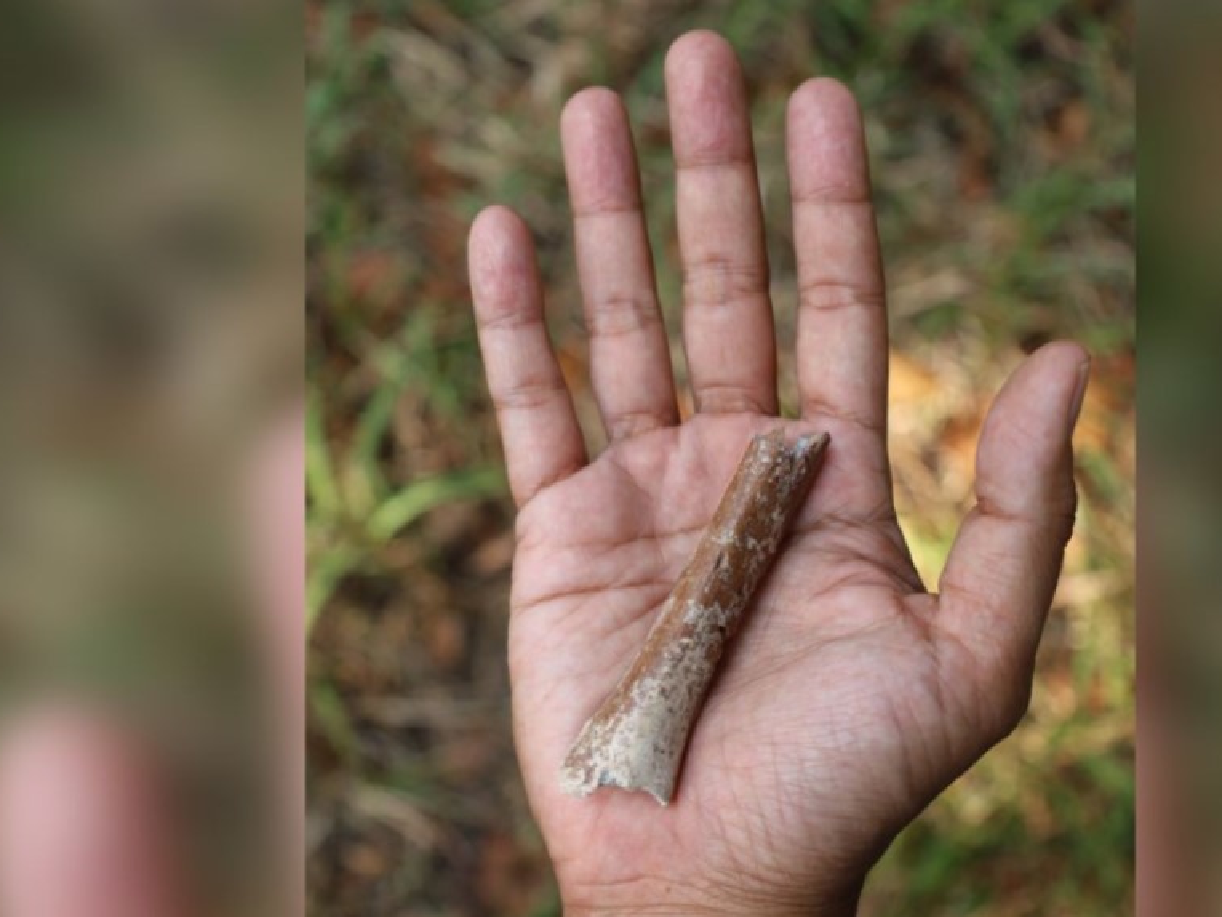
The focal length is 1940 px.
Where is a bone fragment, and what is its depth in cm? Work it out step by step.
Pixel: (696, 628)
Endpoints: (581, 796), (810, 434)
Size in the image = sqrt((810 - 581)^2 + (796 - 434)^2) = 428 px
True size ≈ 8.8 cm
Distance = focal length * true size / size in the image = 1940 * 8.8 / 428 = 39.9 cm
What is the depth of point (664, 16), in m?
0.574
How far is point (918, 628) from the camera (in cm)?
39.3
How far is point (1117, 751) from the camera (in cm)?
54.8
